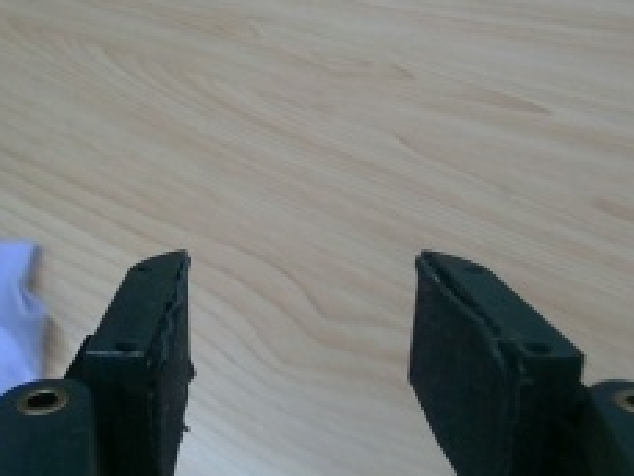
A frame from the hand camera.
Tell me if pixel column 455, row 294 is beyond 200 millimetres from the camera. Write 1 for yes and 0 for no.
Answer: 0
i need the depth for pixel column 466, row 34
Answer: Roughly 362 millimetres
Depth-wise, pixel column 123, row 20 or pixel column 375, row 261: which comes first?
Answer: Pixel column 375, row 261
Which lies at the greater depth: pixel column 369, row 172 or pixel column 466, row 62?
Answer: Pixel column 466, row 62
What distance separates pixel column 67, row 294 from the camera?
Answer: Roughly 240 millimetres
